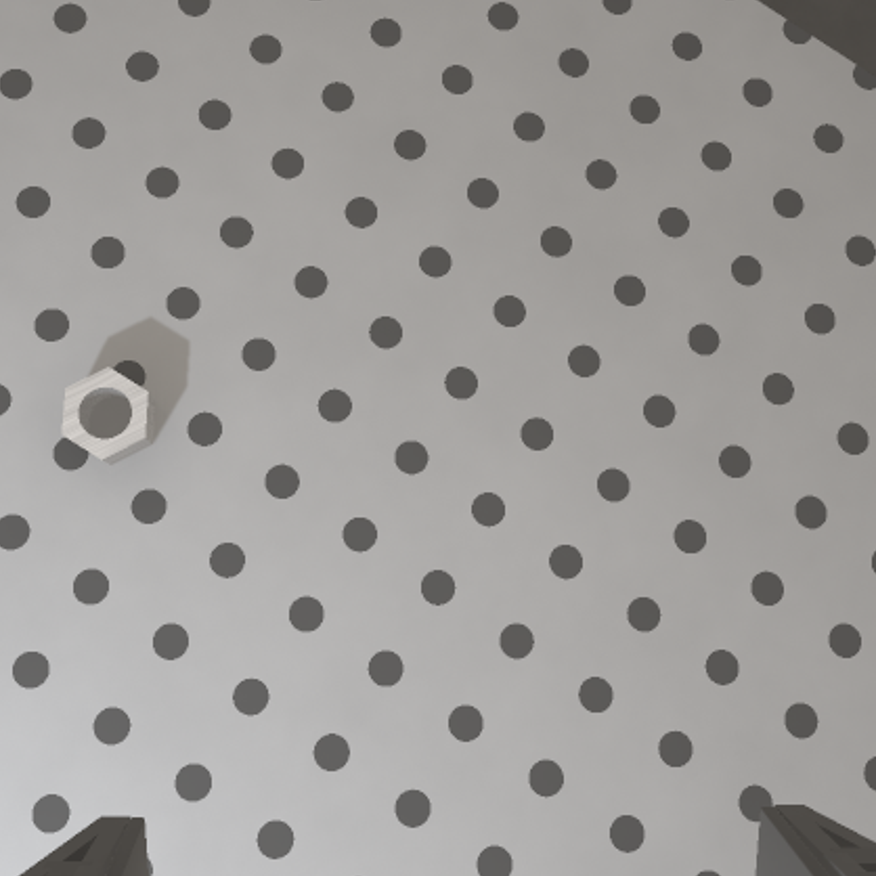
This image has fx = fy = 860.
**Question:** In the wrist camera image, what side-to-side and up-down translation aligns the tool tip with the nut seen at (89,399)?
**Answer:** left: 14.3 centimetres, up: 2.6 centimetres

**Question:** Is the gripper's aim off the surface at (495,476) by no more than 4 centimetres?
**Answer:** nope

**Question:** How far to go forward till I'm level with the nut seen at (89,399)?
**Answer:** roughly 29.9 centimetres

**Question:** Tell me if the surface at (76,141) is further right than the fingers.
**Answer:** nope

**Question:** Teleop check — nudging the hand 80 centimetres forward, would it still be short of the surface at (76,141)?
**Answer:** nope

**Question:** lateral offset of the surface at (732,801) from the gripper fingers?
**Answer:** right: 16.7 centimetres

**Question:** How far forward until the jaws are level with the surface at (732,801)?
**Answer:** roughly 26.7 centimetres

**Question:** Forward gap along the gripper's axis between gripper tips and the surface at (495,476)?
**Answer:** roughly 31.2 centimetres

